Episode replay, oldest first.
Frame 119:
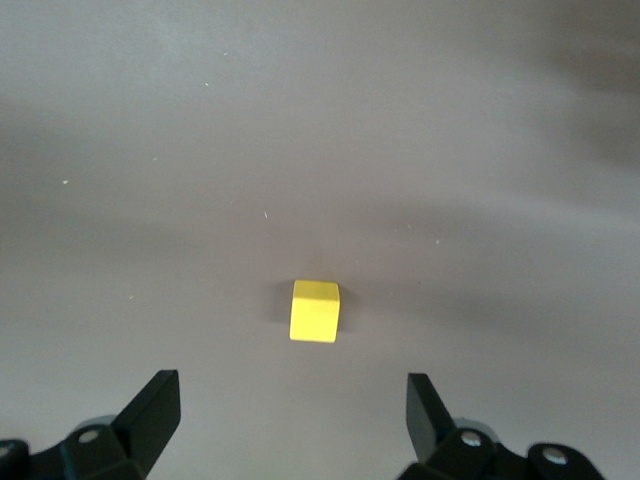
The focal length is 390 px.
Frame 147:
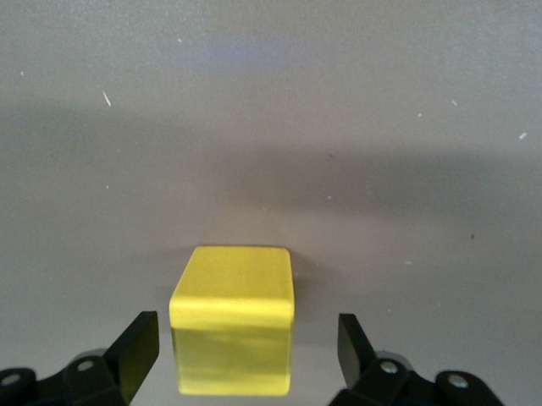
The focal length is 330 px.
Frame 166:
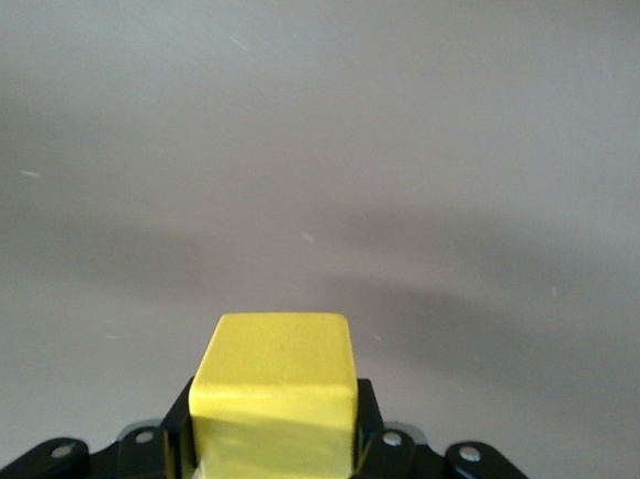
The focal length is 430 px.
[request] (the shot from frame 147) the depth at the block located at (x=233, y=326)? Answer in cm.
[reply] About 12.5 cm.
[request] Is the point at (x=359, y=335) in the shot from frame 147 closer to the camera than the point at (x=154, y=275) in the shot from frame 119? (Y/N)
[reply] Y.
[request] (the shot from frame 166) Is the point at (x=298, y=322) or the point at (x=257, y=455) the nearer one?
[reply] The point at (x=257, y=455).
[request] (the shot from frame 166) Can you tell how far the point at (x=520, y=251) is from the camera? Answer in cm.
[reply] About 31.7 cm.
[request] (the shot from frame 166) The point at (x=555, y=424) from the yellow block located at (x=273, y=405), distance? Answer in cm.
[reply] About 33.6 cm.
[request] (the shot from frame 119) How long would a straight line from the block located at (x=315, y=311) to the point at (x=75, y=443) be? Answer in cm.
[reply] About 30.1 cm.
